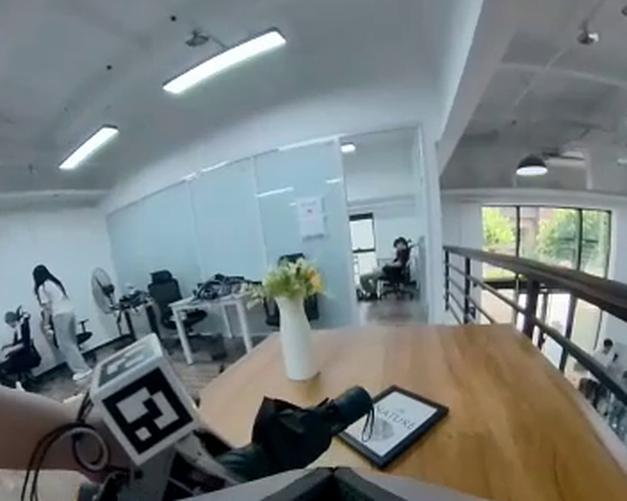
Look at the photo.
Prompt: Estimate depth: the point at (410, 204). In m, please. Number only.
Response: 5.47

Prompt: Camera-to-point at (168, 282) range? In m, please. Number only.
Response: 3.66

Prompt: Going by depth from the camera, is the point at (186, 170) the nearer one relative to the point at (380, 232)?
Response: yes

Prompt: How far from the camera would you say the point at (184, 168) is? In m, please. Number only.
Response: 3.84

